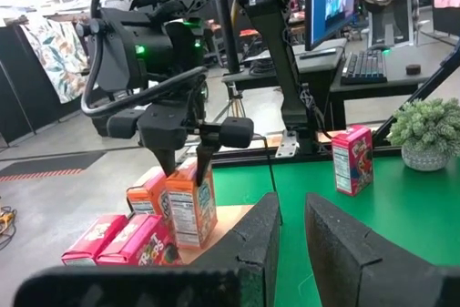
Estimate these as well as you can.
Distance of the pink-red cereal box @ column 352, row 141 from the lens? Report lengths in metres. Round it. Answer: 0.55 m
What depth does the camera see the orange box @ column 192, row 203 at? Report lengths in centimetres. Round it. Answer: 41 cm
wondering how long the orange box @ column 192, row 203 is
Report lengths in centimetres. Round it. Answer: 13 cm
